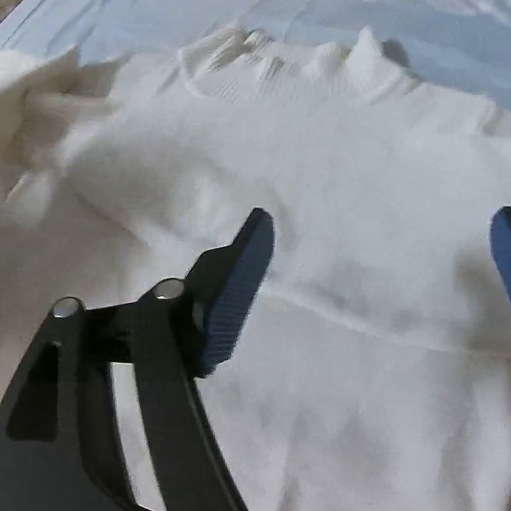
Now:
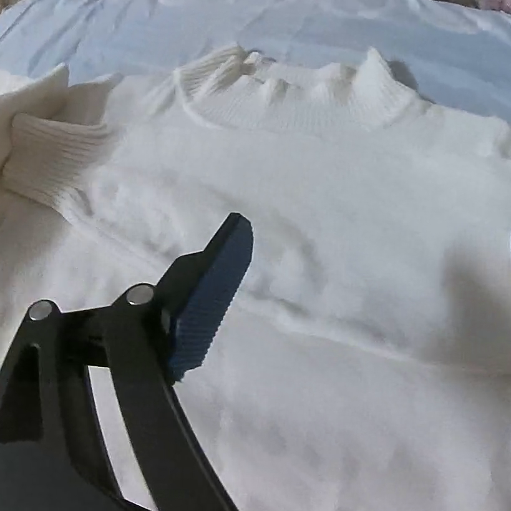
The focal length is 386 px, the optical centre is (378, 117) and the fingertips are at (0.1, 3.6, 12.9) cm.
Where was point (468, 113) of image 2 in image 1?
[457, 91]
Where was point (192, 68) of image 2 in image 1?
[195, 48]
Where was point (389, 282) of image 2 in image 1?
[373, 255]
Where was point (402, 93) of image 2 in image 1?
[392, 71]
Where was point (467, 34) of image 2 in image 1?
[467, 15]
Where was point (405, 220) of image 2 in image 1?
[388, 194]
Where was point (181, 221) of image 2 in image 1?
[178, 190]
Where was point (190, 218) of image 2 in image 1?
[186, 188]
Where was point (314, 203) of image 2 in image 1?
[302, 175]
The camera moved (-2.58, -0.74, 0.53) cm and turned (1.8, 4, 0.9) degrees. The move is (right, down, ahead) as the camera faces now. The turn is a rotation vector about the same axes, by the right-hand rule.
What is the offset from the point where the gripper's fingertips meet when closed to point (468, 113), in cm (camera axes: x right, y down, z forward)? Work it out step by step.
Same point in image 1: (457, 91)
Lens distortion: small
Without the rotation = (457, 91) rotated by (-1.8, -4, -0.9) degrees = (429, 102)
Disparity in x = 429 - 468 = -39 px
Pixels from centre = 429 - 378 = 51 px
Depth = (focal length · move right - pixels from centre · move ahead) / disparity = (386 · (-2.58) - 51 · 0.53) / (-39) = (-995.88 - 27.03) / (-39) = -1022.91 / (-39) = 26.2 cm
Right of the camera ≈ 6.3 cm
Down from the camera ≈ -0.3 cm
Offset = (right, down, depth) - fingertips = (6.3, -0.3, 26.2) - (0.1, 3.6, 12.9) = (6.2, -3.9, 13.3) cm
Between the fingers? no
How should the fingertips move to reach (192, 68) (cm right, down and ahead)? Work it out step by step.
Same point in image 1: (195, 48)
Lens distortion: large, but it mostly cancels out here
Without the rotation = (195, 48) rotated by (-1.8, -4, -0.9) degrees = (161, 61)
Disparity in x = 161 - 192 = -31 px
Pixels from centre = 161 - 378 = -217 px
Depth = (focal length · move right - pixels from centre · move ahead) / disparity = (386 · (-2.58) - (-217) · 0.53) / (-31) = (-995.88 - (-115.01)) / (-31) = -880.87 / (-31) = 28.4 cm
Right of the camera ≈ -15.0 cm
Down from the camera ≈ -3.9 cm
Offset = (right, down, depth) - fingertips = (-15.0, -3.9, 28.4) - (0.1, 3.6, 12.9) = (-15.1, -7.5, 15.5) cm
Between the fingers? no
